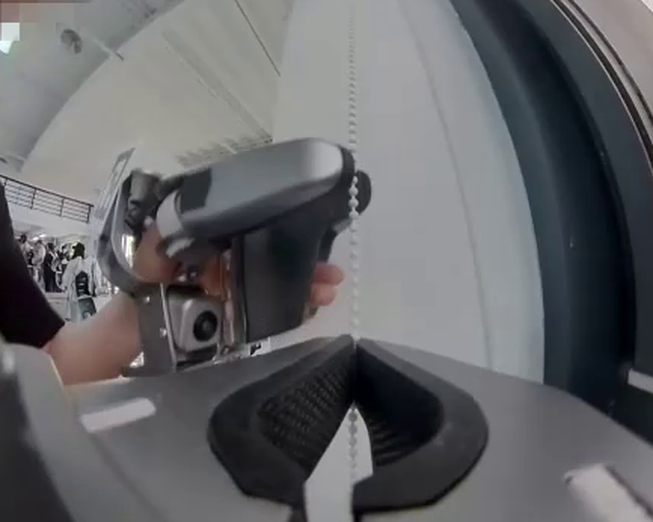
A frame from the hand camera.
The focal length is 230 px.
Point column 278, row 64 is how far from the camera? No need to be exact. approximately 1528 millimeters
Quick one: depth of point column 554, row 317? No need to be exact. approximately 122 millimeters
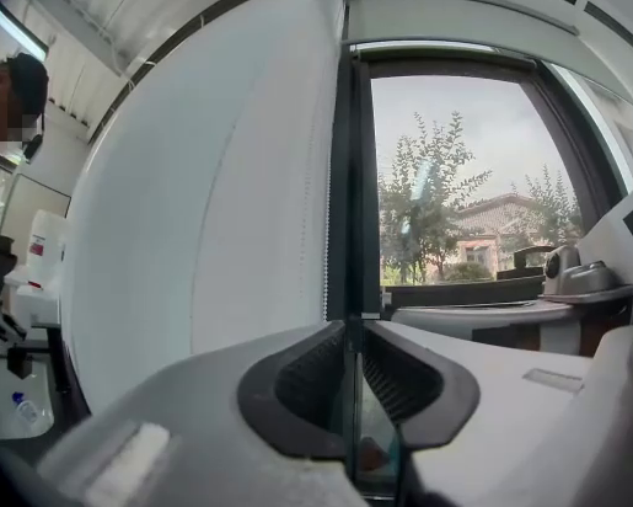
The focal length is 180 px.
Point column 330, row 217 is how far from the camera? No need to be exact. approximately 315 millimeters
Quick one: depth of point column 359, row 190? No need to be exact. approximately 346 millimeters
